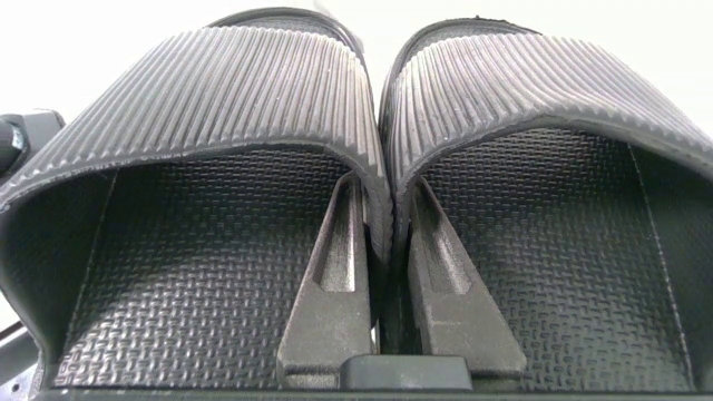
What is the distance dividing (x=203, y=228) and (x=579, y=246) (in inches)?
4.97

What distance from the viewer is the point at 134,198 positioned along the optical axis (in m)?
0.12

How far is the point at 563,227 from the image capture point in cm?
12.6

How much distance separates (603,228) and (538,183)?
0.03m

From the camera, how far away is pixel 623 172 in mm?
132

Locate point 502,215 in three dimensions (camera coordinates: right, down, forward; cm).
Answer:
(5.2, 0.5, 12.7)

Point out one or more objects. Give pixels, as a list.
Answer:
- black slippers (223, 167)

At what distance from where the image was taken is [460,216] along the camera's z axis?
125 mm

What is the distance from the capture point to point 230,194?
12.7cm

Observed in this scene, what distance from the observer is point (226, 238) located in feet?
0.39

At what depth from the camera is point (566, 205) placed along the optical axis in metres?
0.13

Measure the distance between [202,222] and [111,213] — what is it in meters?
0.03

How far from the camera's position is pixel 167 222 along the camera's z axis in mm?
120

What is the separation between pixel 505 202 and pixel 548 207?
16mm

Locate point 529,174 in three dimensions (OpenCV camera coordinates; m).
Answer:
(0.064, -0.010, 0.133)
